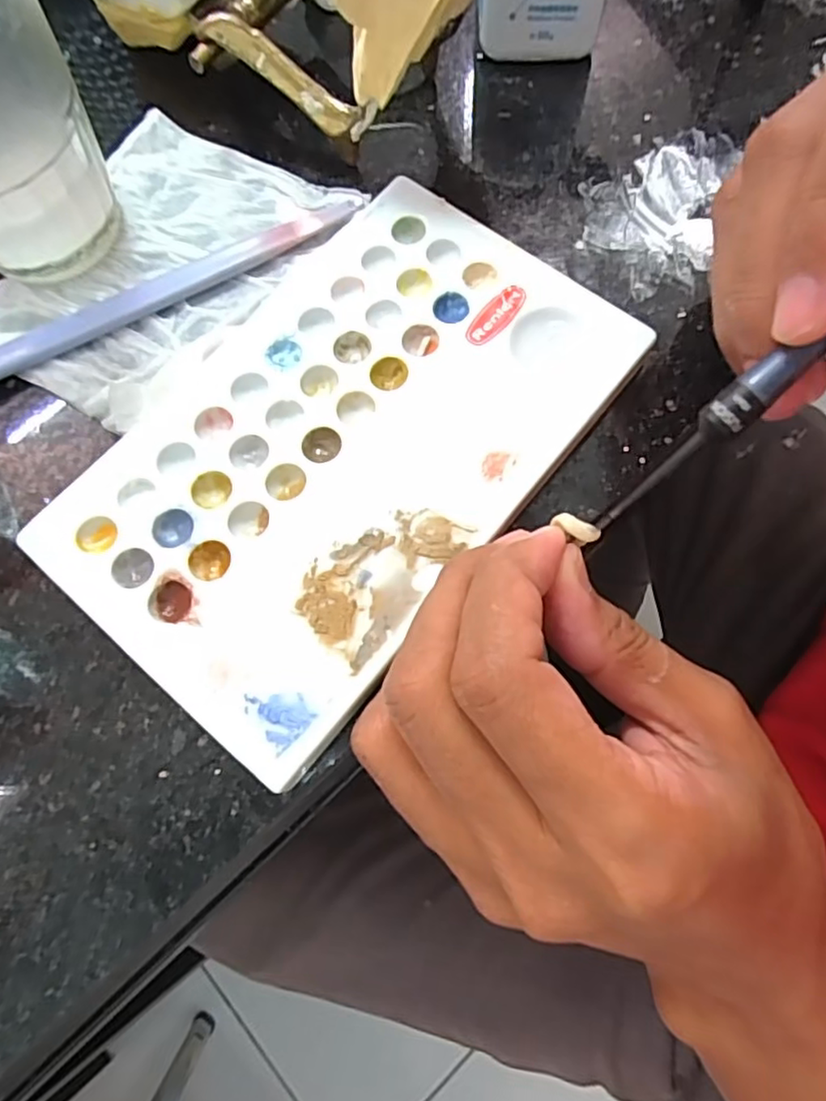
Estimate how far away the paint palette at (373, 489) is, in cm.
17.2
